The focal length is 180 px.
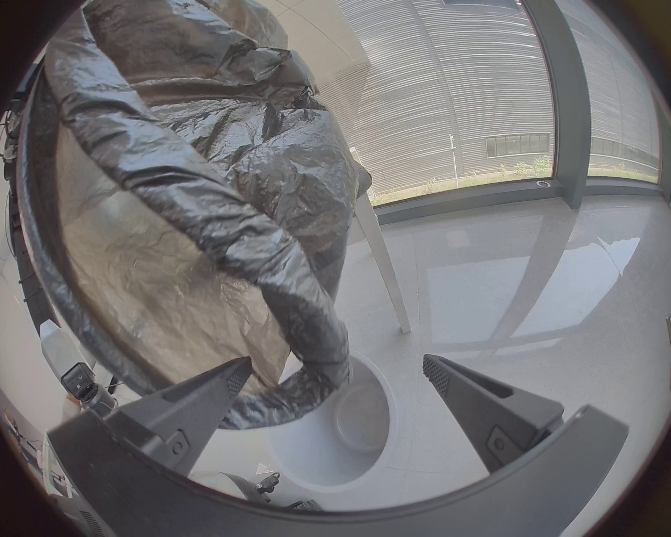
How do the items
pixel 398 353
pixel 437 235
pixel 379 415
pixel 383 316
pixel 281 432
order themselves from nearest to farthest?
pixel 281 432 → pixel 379 415 → pixel 398 353 → pixel 383 316 → pixel 437 235

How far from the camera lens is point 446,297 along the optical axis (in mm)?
488

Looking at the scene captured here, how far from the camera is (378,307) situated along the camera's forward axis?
0.575 meters

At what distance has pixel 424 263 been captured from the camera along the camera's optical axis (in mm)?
605

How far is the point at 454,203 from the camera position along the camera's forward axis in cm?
66.9

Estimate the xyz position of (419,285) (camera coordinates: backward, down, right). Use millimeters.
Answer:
(-559, 56, 278)

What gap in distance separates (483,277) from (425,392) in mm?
382

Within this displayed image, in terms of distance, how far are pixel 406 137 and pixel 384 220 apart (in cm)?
38.2

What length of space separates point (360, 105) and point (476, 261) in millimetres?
709

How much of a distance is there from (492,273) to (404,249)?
0.332 m

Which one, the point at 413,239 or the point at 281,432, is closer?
the point at 281,432

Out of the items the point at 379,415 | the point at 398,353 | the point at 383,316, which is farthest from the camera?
the point at 383,316

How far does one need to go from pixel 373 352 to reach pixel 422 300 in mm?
218

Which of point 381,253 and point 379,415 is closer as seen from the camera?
point 381,253

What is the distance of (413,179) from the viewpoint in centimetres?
72.1

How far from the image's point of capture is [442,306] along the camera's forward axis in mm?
476

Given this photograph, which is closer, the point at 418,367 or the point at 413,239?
the point at 418,367

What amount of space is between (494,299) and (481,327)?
9.8 centimetres

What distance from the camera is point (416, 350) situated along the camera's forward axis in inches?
17.05

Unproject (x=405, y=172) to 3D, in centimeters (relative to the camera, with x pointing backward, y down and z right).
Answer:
(-71.1, -42.2, 31.1)

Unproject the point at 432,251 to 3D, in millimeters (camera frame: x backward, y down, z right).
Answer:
(-623, -64, 365)

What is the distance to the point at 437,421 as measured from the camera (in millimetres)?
296

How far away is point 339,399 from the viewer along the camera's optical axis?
413 mm
